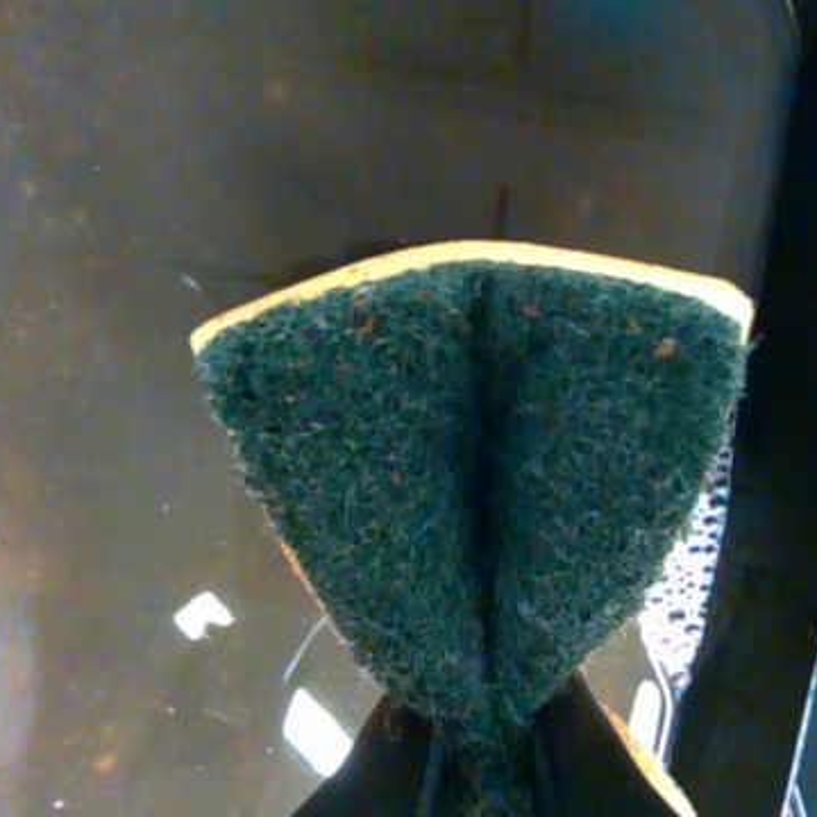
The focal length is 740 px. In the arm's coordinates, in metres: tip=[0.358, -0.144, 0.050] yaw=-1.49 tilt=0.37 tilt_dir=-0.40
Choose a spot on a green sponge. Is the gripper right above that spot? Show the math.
Green sponge: at (484, 520)
Going straight down, the gripper lands at: (479, 670)
Gap right in the picture: about -0.002 m
Gap up in the picture: about 0.025 m
Picture right, in the arm's axes = (cos(yaw), sin(yaw)) = (cos(-1.49), sin(-1.49)) = (0.081, -0.997)
Picture up, in the arm's axes = (-sin(yaw), cos(yaw)) = (0.997, 0.081)
Move = gap right * picture right + gap up * picture up = -0.002 * (0.081, -0.997) + 0.025 * (0.997, 0.081) = (0.025, 0.004) m
Target = tip + move = (0.358, -0.144) + (0.025, 0.004) = (0.383, -0.140) m
Length of the move = sqrt(0.025^2 + 0.004^2) = 0.025 m
Lined up (within 0.02 m)? 0.025 >= 0.02, so no
